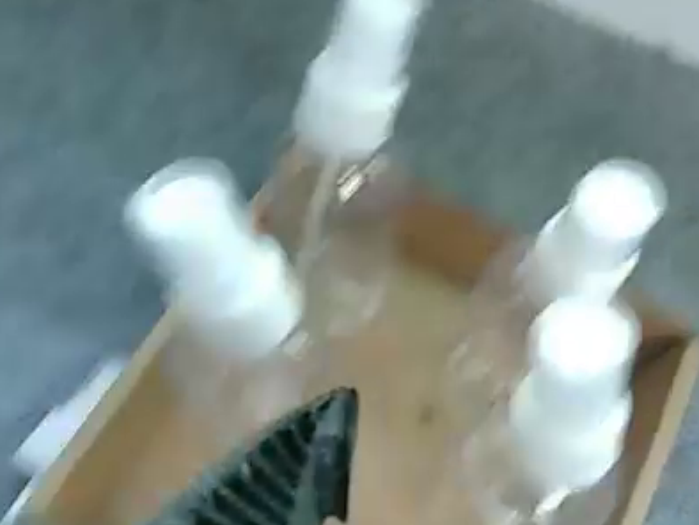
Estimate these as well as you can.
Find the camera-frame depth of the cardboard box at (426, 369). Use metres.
0.285 metres
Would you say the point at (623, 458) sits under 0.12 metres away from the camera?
no
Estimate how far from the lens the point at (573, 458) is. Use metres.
0.160 metres
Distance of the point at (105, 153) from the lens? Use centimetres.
32.0 centimetres
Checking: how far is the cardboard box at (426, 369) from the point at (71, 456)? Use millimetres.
118 millimetres
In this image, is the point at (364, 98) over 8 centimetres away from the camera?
yes
